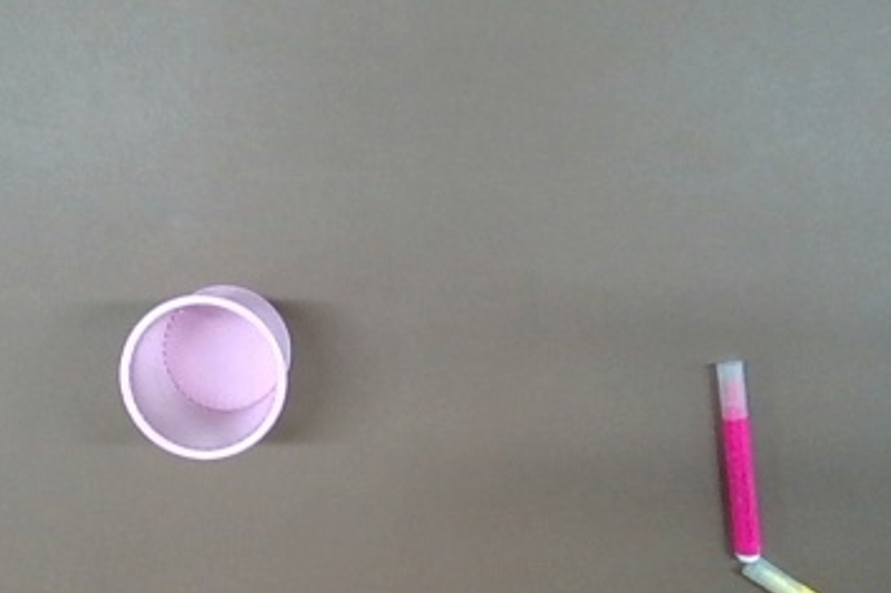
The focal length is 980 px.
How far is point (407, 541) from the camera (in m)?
0.643
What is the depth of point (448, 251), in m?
0.600
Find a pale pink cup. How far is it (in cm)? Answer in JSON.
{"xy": [208, 357], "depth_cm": 61.9}
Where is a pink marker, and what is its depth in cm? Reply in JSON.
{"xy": [728, 374], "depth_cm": 60.5}
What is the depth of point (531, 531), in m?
0.638
